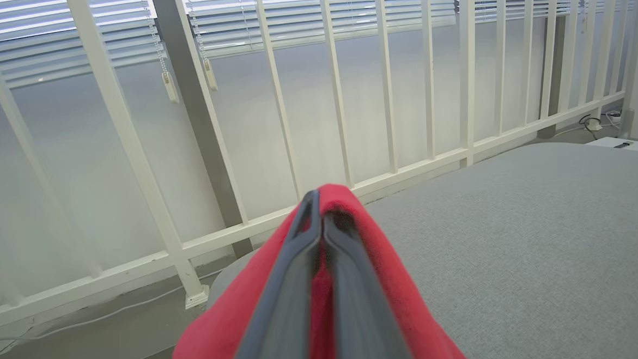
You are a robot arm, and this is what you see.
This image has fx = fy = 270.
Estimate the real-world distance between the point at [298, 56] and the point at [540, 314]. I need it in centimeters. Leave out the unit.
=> 93.5
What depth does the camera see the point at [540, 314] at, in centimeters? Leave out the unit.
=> 24.2
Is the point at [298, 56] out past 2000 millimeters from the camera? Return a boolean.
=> false
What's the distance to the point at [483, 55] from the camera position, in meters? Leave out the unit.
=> 1.138
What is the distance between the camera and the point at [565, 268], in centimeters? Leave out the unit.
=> 27.4
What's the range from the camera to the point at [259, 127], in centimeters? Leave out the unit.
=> 97.6
